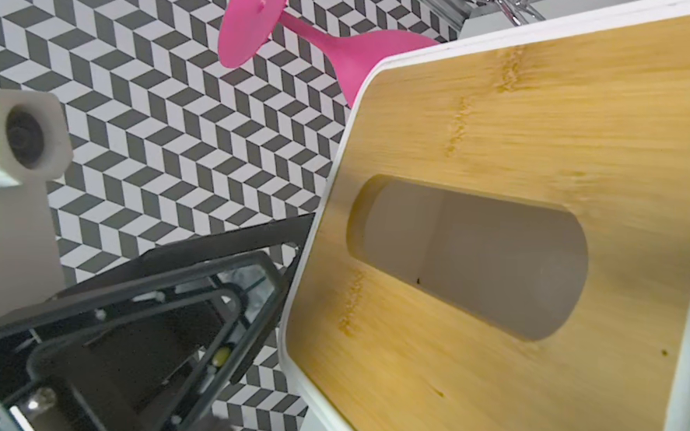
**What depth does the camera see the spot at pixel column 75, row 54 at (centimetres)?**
61.9 centimetres

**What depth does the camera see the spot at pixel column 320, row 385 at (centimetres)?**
16.8 centimetres

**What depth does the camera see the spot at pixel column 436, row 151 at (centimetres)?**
15.7 centimetres

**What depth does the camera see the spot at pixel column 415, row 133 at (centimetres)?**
16.8 centimetres

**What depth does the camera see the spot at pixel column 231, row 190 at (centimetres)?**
71.3 centimetres

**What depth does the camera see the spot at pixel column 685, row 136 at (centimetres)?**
8.6 centimetres

